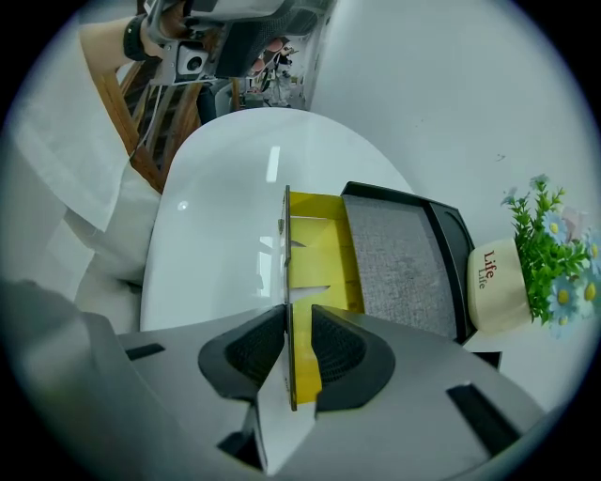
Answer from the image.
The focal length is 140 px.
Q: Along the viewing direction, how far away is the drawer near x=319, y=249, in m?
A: 0.173m.
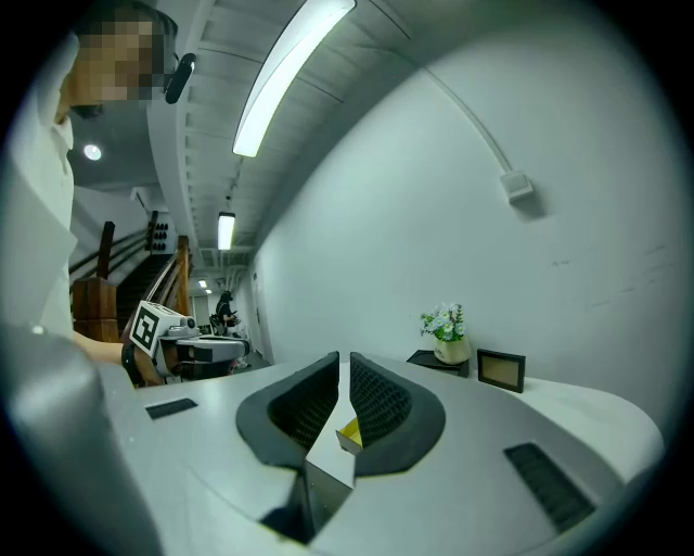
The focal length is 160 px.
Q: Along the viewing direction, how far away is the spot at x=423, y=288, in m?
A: 0.639m.
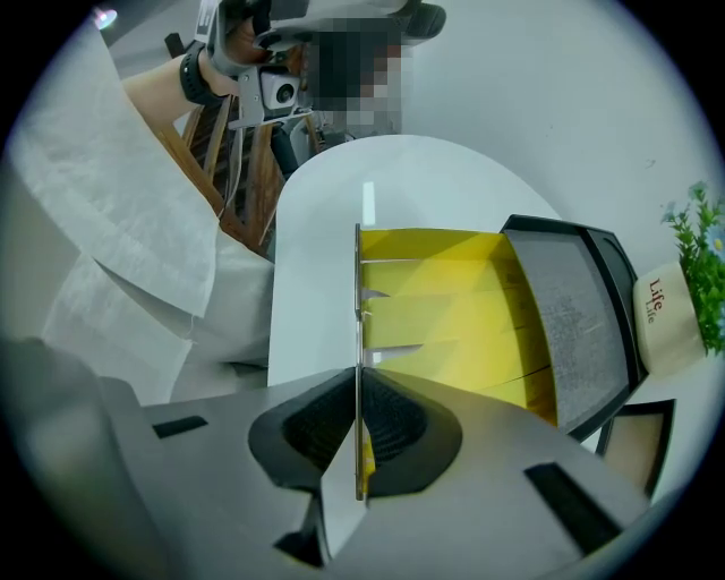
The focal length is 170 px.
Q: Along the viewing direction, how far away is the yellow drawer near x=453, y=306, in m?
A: 0.148m.
